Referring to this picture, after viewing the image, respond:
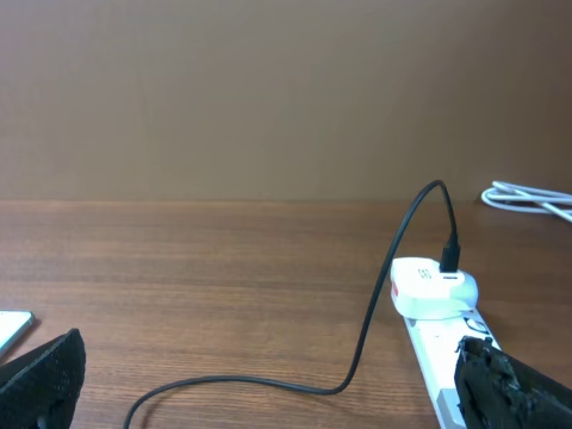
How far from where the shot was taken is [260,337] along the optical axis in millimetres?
357

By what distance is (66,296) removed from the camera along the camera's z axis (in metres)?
0.410

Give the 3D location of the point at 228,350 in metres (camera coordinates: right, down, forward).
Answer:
(-0.052, 0.122, 0.343)

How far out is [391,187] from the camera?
2.084 feet

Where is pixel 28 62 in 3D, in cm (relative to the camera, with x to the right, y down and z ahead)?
(-38.2, -22.5, 55.2)

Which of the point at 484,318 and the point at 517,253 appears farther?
the point at 517,253

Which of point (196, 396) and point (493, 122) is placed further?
point (493, 122)

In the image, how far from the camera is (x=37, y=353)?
0.077 meters

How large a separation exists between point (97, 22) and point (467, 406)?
0.619 metres

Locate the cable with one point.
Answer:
[368,319]

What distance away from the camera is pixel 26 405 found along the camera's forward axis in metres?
0.072

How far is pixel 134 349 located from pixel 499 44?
1.940 ft

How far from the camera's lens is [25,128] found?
1.955ft

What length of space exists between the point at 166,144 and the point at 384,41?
1.173 feet

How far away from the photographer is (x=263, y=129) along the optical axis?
1.950ft

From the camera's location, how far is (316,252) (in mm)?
498

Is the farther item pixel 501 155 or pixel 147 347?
pixel 501 155

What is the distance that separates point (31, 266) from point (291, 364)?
35.2cm
